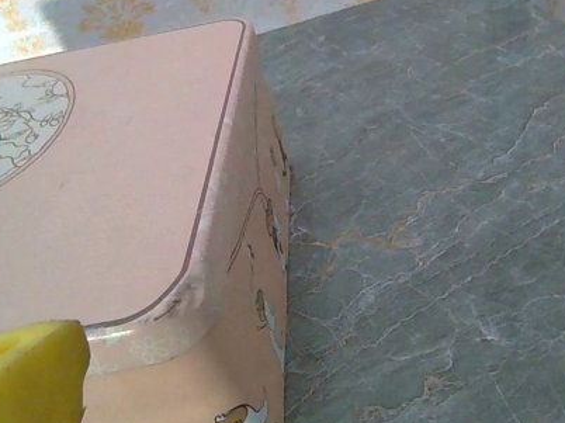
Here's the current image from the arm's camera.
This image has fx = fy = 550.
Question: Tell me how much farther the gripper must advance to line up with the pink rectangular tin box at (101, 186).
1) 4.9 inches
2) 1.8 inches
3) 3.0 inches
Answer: 3

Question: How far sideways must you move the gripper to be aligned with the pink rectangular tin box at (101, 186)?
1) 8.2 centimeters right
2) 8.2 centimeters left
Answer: 2

